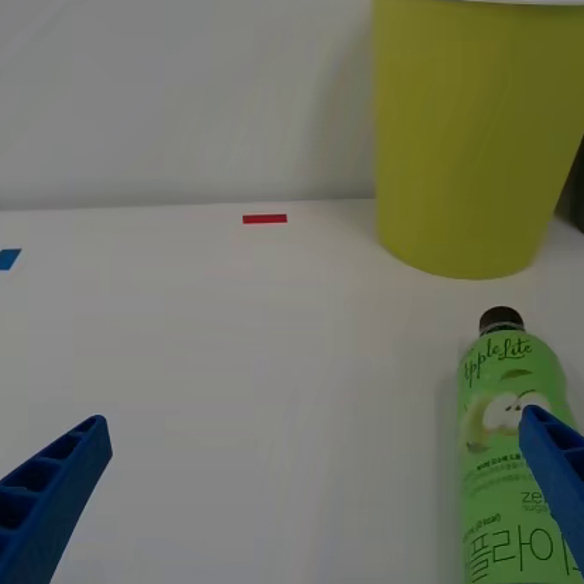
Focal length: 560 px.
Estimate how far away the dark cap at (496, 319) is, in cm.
36.9
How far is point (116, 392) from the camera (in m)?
0.375
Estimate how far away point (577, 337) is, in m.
0.431
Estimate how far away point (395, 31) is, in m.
0.398
